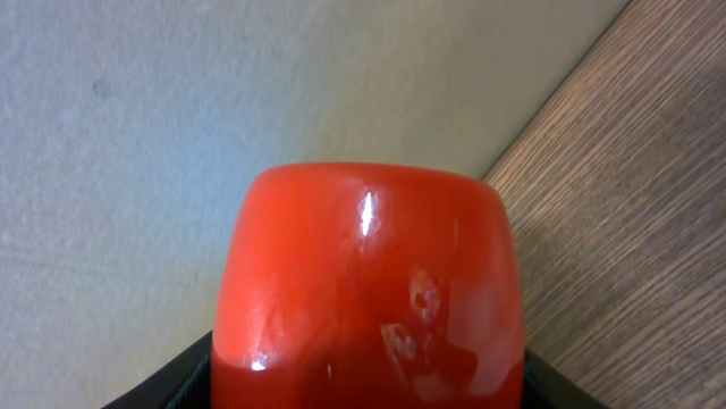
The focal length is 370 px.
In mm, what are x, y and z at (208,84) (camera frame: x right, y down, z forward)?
(-57, -45, 138)

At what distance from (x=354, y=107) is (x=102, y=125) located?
0.328 ft

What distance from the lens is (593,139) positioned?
20.6cm

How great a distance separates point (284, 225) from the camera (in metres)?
0.070

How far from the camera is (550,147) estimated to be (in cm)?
22.2

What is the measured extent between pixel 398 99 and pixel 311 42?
5.3 cm

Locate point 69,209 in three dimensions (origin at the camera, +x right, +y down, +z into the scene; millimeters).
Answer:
(-112, 2, 141)

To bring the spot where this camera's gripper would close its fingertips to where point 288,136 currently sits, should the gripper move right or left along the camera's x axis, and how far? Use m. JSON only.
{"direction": "left", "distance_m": 0.032}

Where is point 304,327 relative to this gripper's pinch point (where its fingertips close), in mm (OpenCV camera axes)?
(-9, -14, -32)

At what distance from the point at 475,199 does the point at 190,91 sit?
0.115 m

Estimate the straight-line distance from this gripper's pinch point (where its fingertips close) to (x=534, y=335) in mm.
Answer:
144

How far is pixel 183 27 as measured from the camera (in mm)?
125

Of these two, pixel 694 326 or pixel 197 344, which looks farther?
pixel 694 326

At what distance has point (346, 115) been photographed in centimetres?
17.3

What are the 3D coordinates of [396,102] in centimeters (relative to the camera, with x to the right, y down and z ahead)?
(1.8, -5.0, 18.1)

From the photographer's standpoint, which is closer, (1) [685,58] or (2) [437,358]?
(2) [437,358]

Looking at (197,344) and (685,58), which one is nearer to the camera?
(197,344)

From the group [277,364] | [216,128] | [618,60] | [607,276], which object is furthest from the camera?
[618,60]

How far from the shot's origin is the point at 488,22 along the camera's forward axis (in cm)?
17.8

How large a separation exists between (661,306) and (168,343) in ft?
0.817

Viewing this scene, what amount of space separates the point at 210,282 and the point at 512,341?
165mm

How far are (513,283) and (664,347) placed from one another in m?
0.142

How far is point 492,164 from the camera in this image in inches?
9.64

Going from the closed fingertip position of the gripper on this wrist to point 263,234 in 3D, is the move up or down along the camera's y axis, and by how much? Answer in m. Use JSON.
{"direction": "up", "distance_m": 0.029}

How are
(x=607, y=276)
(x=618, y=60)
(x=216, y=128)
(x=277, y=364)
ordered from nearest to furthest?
(x=277, y=364)
(x=216, y=128)
(x=607, y=276)
(x=618, y=60)

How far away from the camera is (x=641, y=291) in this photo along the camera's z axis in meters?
0.171

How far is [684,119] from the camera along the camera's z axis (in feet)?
0.587
